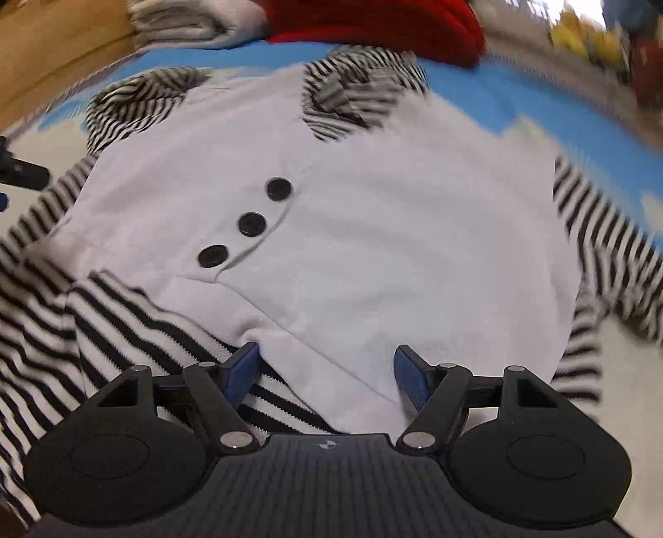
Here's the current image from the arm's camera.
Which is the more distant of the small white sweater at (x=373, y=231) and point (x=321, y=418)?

The small white sweater at (x=373, y=231).

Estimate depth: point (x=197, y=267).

0.168 m.

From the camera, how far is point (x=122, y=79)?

0.537 m.

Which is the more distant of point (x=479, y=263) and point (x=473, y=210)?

Point (x=473, y=210).

